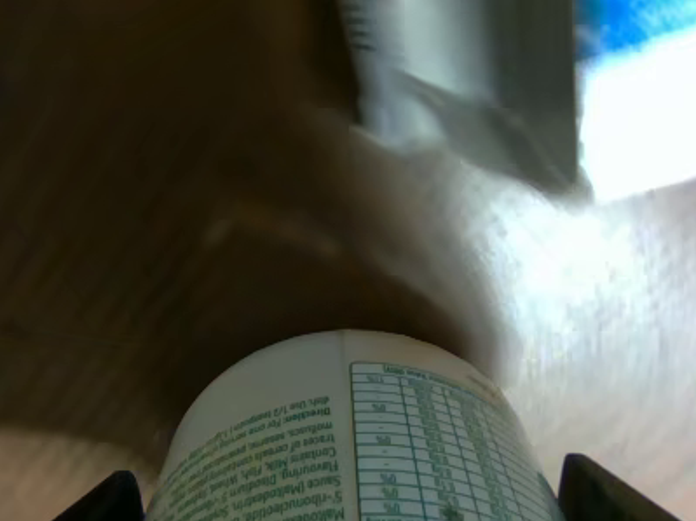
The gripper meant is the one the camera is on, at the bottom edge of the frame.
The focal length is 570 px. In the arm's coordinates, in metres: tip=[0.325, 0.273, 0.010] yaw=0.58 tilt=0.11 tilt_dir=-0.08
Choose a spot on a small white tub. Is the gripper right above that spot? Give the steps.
Small white tub: pixel (356, 452)
Spot straight below the gripper: (334, 432)
Offset right in the picture ≈ 0.001 m
Offset up in the picture ≈ 0.025 m, after correcting for the viewing angle (in raw pixels, the point is below the landing spot)
Picture right, in the arm's axes = (cos(yaw), sin(yaw)) = (cos(0.58), sin(0.58)) = (0.836, 0.548)
Picture up, in the arm's axes = (-sin(yaw), cos(yaw)) = (-0.548, 0.836)
Move = offset right × picture right + offset up × picture up = 0.001 × (0.836, 0.548) + 0.025 × (-0.548, 0.836) = (-0.013, 0.021) m
Target = tip + move = (0.325, 0.273) + (-0.013, 0.021) = (0.312, 0.294) m
Distance to move = √((-0.013)² + 0.021²) = 0.025 m
Lined up (within 0.02 m)? 0.025 ≥ 0.02, so no
